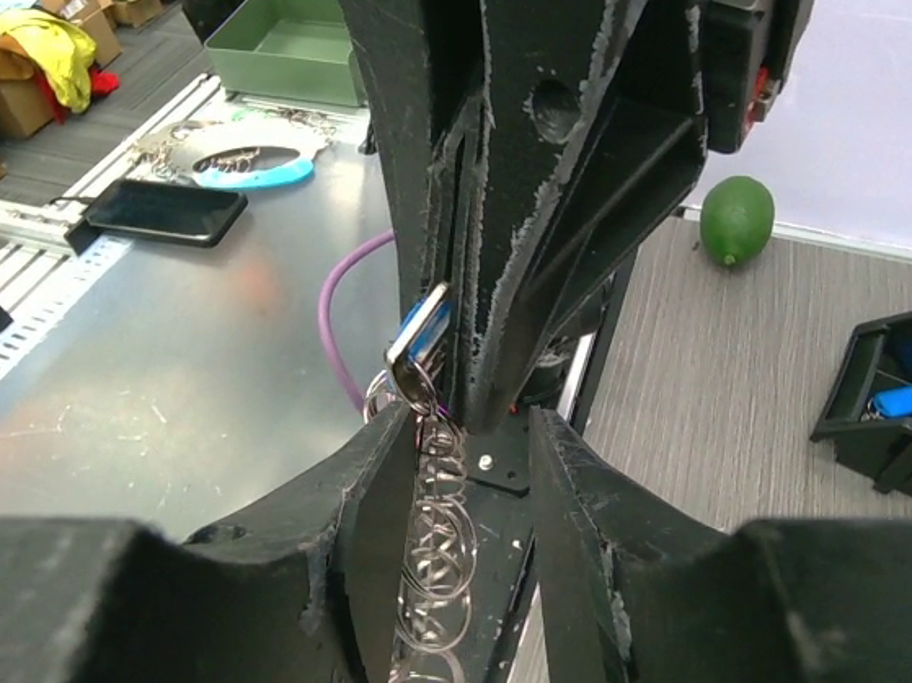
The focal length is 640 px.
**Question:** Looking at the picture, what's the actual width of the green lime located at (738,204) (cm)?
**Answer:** about 5.9 centimetres

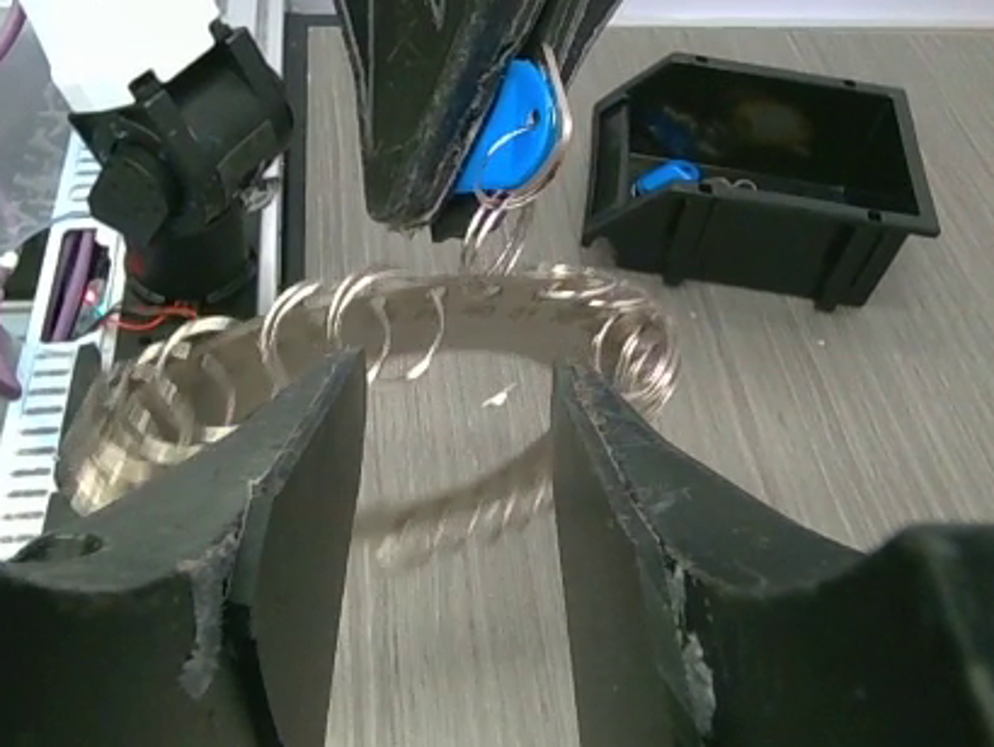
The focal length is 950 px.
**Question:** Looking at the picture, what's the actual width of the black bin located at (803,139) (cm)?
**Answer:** about 13.0 centimetres

